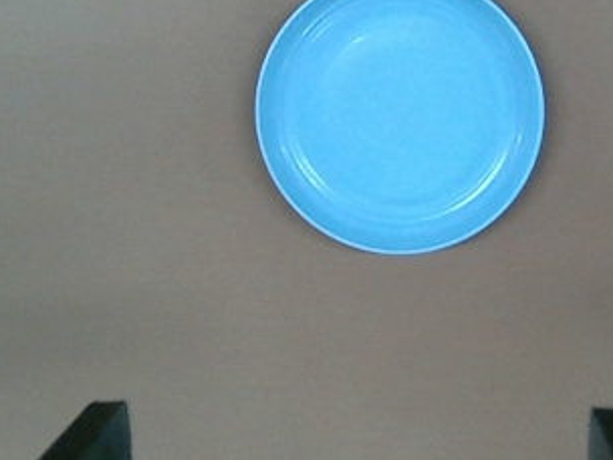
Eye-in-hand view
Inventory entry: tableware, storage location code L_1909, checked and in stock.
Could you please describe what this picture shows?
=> A round blue plate sits on a plain grayish-brown surface, with the dark tips of a gripper visible at the bottom corners.
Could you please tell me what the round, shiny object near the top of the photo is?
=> A blue plate
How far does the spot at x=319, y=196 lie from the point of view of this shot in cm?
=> ~56.8 cm
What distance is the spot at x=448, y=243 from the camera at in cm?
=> ~55.3 cm
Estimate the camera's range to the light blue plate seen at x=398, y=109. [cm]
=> ~54.6 cm
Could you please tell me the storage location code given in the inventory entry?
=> The storage location code is L_1909.
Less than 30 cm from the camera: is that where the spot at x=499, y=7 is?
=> No
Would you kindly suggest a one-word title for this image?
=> Plate
